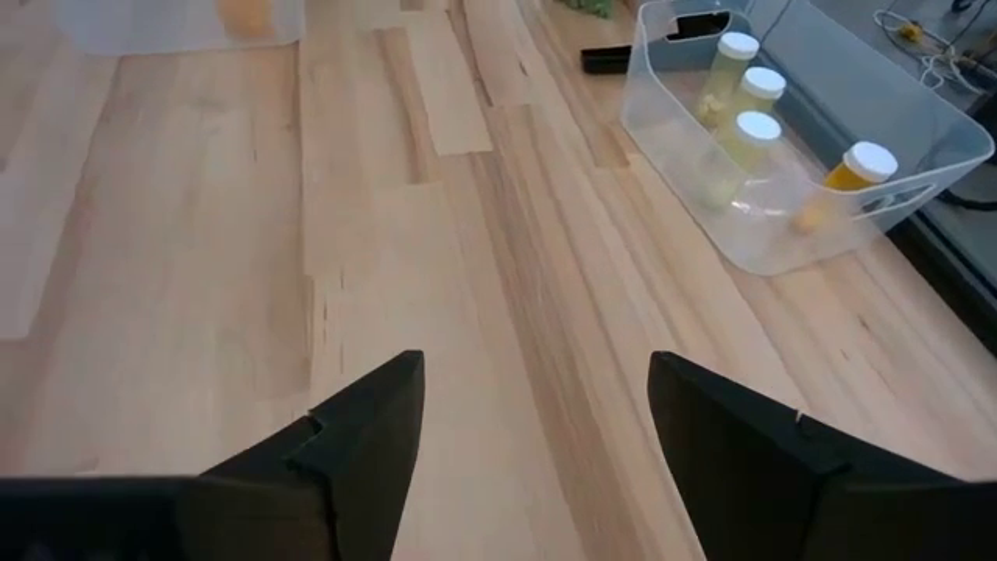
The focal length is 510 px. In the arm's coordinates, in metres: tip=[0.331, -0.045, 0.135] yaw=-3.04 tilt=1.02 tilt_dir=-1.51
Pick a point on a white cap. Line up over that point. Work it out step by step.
White cap: at (739, 45)
Spot straight below the gripper: (498, 526)
Error right in the image ≈ 0.164 m
Error up in the image ≈ 0.299 m
Image right, in the arm's axes = (cos(yaw), sin(yaw)) = (cos(-3.04), sin(-3.04)) = (-0.995, -0.101)
Image up, in the arm's axes = (-sin(yaw), cos(yaw)) = (0.101, -0.995)
Move = error right × image right + error up × image up = 0.164 × (-0.995, -0.101) + 0.299 × (0.101, -0.995) = (-0.133, -0.314) m
Target = tip + move = (0.331, -0.045) + (-0.133, -0.314) = (0.198, -0.359) m
Length of the move = √((-0.133)² + (-0.314)²) = 0.341 m
Lined up already (within 0.02 m)? 0.341 ≥ 0.02, so no
